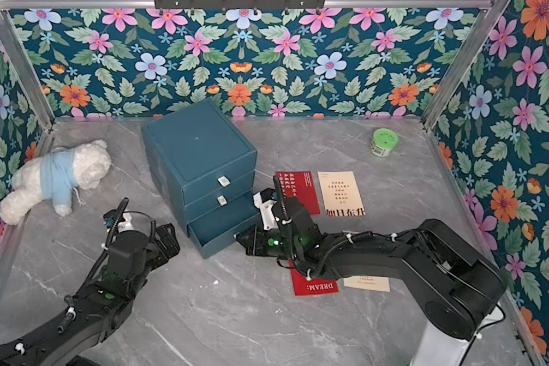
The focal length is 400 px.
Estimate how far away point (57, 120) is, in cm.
124.9
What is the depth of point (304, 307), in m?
0.87
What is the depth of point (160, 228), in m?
0.80
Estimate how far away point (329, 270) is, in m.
0.70
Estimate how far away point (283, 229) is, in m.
0.76
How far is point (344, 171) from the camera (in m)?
1.11
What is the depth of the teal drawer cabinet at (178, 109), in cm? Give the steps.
True span ≈ 15.0 cm
Endpoints: (147, 119), (208, 99)
Span in the image = √((208 - 147)² + (119 - 99)²) = 64 px
Depth = focal length · true span / span in the image = 400 · 15.0 / 64 = 93.8 cm
